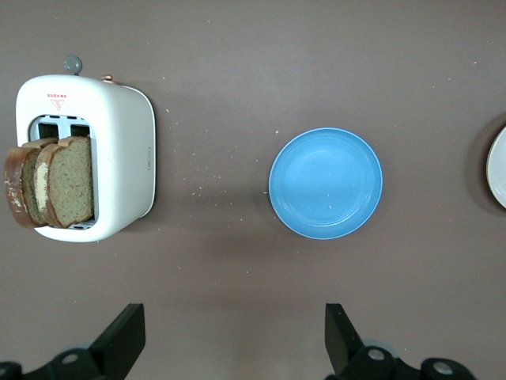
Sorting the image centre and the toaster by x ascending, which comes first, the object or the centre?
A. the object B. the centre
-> A. the object
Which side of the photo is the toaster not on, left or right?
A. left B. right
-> B. right
